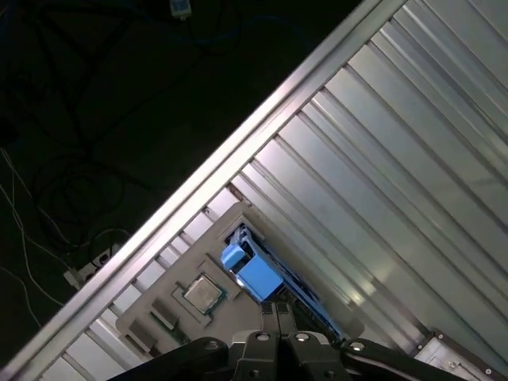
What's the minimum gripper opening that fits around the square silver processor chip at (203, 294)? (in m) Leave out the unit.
0.035
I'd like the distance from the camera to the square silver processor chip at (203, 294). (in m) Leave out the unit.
0.350
